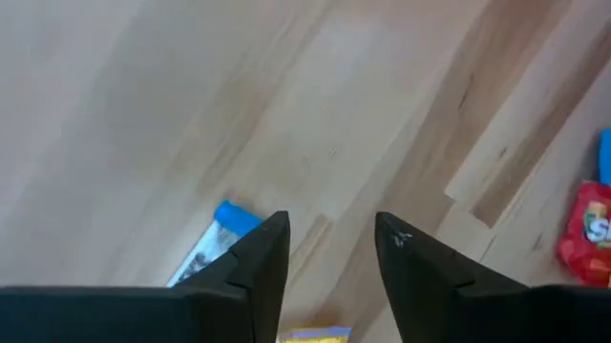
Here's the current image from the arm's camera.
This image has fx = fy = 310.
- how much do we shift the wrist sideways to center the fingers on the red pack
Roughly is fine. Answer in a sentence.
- To be in line with the red pack, the fingertips should slide 165 mm to the right.
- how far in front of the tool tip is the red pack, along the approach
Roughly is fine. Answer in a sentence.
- The forward distance from the fingertips along the tool axis to the red pack is 71 mm.
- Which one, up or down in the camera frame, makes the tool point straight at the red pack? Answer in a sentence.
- Going by the hand-eye camera, the hand must shift toward the red pack down.
